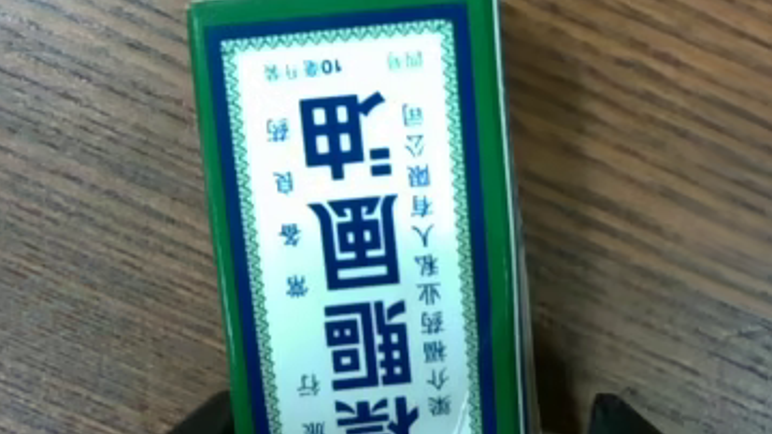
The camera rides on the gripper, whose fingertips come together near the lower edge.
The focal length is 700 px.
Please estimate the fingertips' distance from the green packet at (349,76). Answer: 2.0 inches
